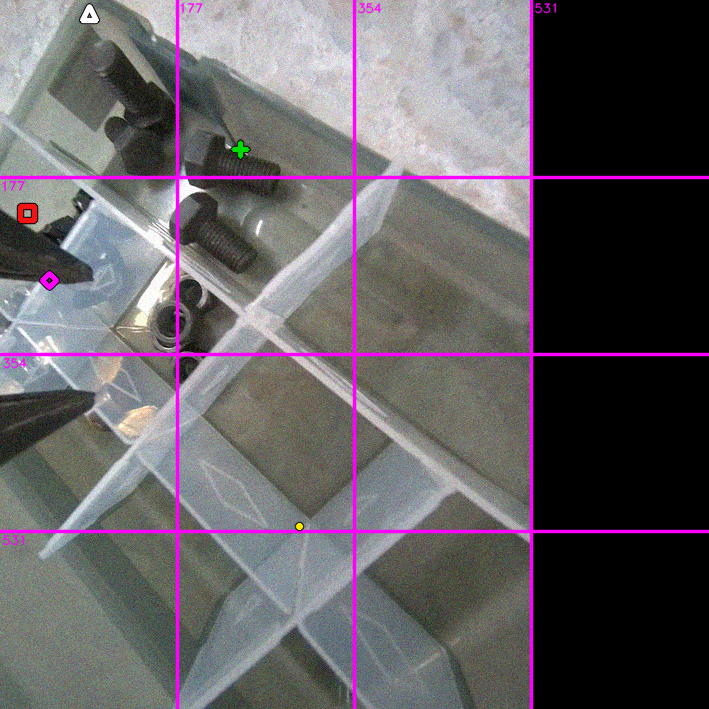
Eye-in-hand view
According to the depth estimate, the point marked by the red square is 19 centimeters from the camera.
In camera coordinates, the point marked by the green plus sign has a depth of 15 centimeters.
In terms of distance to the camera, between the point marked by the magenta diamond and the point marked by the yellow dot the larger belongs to the point marked by the yellow dot.
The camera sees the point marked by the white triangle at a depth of 12 centimeters.
